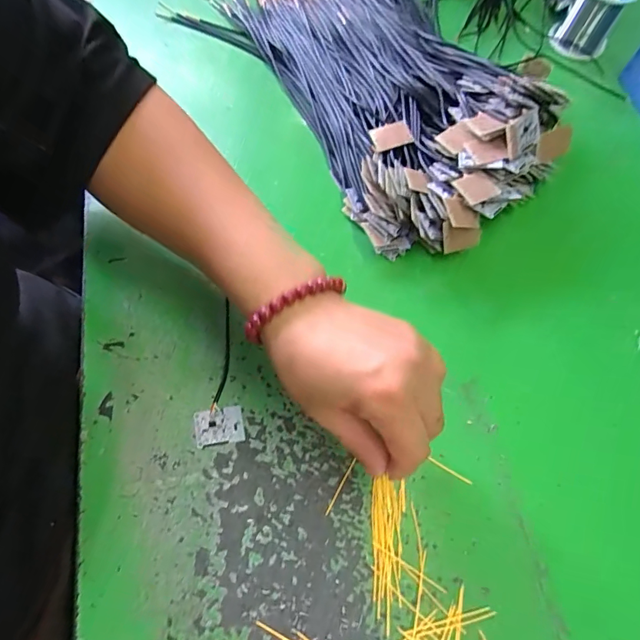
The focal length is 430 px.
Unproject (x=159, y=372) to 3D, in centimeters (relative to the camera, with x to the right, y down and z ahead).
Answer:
(-11.5, 3.8, 30.2)

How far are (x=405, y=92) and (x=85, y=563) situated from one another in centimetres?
45.1

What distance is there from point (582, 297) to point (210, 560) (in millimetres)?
355

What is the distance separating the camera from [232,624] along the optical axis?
0.24m

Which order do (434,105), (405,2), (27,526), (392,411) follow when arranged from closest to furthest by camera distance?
1. (392,411)
2. (27,526)
3. (434,105)
4. (405,2)

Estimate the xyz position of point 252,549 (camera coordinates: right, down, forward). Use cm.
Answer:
(-4.2, 14.4, 25.7)

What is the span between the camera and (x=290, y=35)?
482mm

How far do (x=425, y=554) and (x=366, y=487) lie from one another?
0.05m

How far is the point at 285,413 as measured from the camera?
297 mm

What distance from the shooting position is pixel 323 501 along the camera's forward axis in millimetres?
273

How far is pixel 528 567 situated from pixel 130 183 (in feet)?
1.14

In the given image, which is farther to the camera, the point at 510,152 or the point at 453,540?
the point at 510,152

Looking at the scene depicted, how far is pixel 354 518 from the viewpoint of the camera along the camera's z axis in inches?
10.61

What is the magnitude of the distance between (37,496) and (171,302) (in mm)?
158

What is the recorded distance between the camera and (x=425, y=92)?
426 millimetres

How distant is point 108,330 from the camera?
312 mm

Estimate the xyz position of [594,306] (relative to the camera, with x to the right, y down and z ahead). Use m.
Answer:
(0.231, -0.010, 0.373)

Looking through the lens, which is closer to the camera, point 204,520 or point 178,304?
point 204,520

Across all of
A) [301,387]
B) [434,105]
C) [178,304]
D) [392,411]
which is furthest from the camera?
[434,105]

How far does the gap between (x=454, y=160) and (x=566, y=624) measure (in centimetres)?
33.7

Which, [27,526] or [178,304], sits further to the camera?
[178,304]

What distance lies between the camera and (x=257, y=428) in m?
0.29

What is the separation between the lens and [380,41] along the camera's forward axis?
465 millimetres
